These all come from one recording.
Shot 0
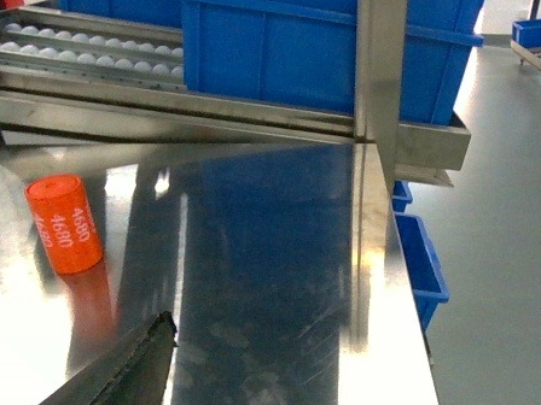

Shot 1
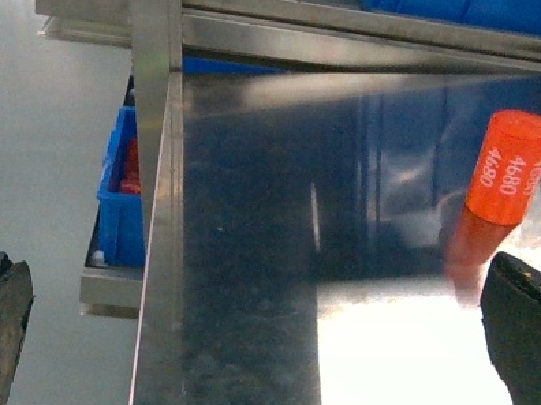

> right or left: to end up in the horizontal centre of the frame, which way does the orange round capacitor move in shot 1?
left
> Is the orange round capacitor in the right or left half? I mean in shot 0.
left
